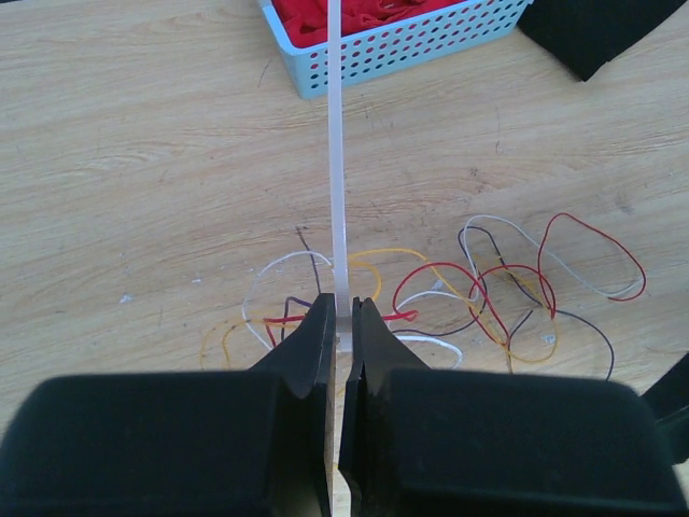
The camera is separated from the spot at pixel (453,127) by 46.6 cm.
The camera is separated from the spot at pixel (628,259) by 42.8 cm.
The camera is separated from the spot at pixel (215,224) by 42.1 cm.
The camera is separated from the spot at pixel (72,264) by 40.4 cm.
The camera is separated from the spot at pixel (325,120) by 46.2 cm.
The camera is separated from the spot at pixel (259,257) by 41.3 cm.
